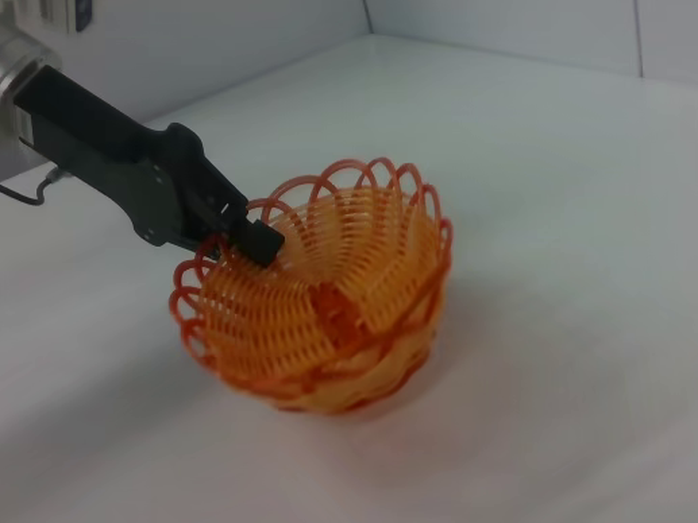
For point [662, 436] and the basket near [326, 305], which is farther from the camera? The basket near [326, 305] is the more distant one.
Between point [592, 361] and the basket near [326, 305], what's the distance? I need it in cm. The distance is about 13.0 centimeters.
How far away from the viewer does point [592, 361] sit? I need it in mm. About 341 millimeters.
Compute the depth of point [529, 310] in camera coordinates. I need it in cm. It's about 38.5 centimeters away.
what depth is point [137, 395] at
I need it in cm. Around 41.3 centimeters.
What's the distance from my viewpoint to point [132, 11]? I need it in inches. Its depth is about 31.9 inches.
